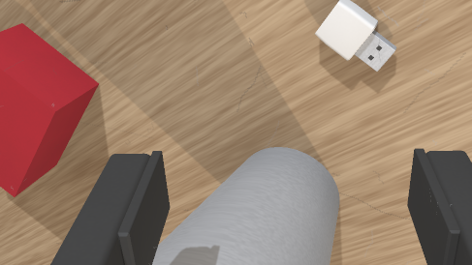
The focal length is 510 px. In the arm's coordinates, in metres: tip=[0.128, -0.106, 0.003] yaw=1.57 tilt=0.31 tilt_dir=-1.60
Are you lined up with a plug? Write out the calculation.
Plug: at (355, 35)
Where the gripper would land: (356, 54)
Error right in the image ≈ -0.001 m
Error up in the image ≈ 0.009 m
Image right, in the arm's axes = (cos(yaw), sin(yaw)) = (cos(1.57), sin(1.57)) = (0.001, 1.000)
Image up, in the arm's axes = (-sin(yaw), cos(yaw)) = (-1.000, 0.001)
Move = error right · image right + error up · image up = -0.001 · (0.001, 1.000) + 0.009 · (-1.000, 0.001) = (-0.009, -0.001) m
Target = tip + move = (0.128, -0.106) + (-0.009, -0.001) = (0.119, -0.107) m
Distance to move = √((-0.009)² + (-0.001)²) = 0.009 m
Lined up (within 0.02 m)? 0.009 < 0.02, so yes
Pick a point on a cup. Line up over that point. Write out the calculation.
Cup: at (245, 256)
Where the gripper would land: (356, 54)
Error right in the image ≈ -0.021 m
Error up in the image ≈ -0.047 m
Image right, in the arm's axes = (cos(yaw), sin(yaw)) = (cos(1.57), sin(1.57)) = (0.001, 1.000)
Image up, in the arm's axes = (-sin(yaw), cos(yaw)) = (-1.000, 0.001)
Move = error right · image right + error up · image up = -0.021 · (0.001, 1.000) + (-0.047) · (-1.000, 0.001) = (0.047, -0.021) m
Target = tip + move = (0.128, -0.106) + (0.047, -0.021) = (0.175, -0.127) m
Distance to move = √(0.047² + (-0.021)²) = 0.051 m
Already lined up (within 0.02 m)? 0.051 ≥ 0.02, so no
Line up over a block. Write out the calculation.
Block: at (15, 107)
Where the gripper would land: (356, 54)
Error right in the image ≈ -0.159 m
Error up in the image ≈ -0.035 m
Image right, in the arm's axes = (cos(yaw), sin(yaw)) = (cos(1.57), sin(1.57)) = (0.001, 1.000)
Image up, in the arm's axes = (-sin(yaw), cos(yaw)) = (-1.000, 0.001)
Move = error right · image right + error up · image up = -0.159 · (0.001, 1.000) + (-0.035) · (-1.000, 0.001) = (0.035, -0.159) m
Target = tip + move = (0.128, -0.106) + (0.035, -0.159) = (0.163, -0.265) m
Distance to move = √(0.035² + (-0.159)²) = 0.163 m
Already lined up (within 0.02 m)? 0.163 ≥ 0.02, so no
